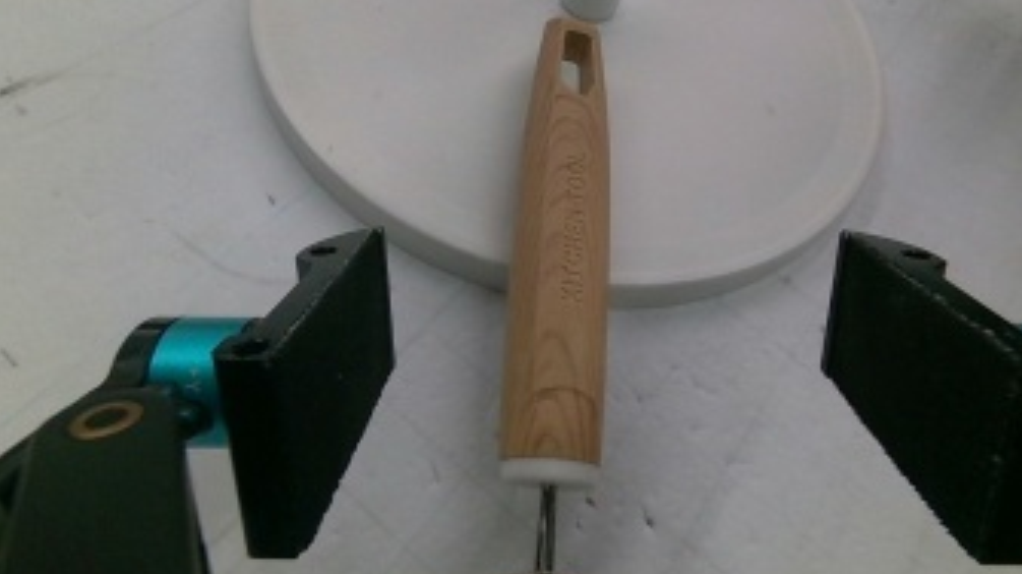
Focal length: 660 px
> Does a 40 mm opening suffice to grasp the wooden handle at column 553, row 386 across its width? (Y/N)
Y
